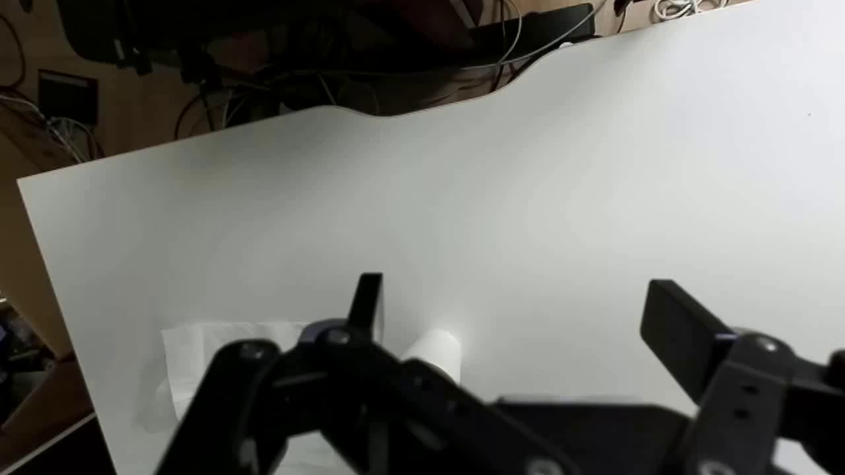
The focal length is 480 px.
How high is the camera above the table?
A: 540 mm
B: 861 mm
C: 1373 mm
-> A
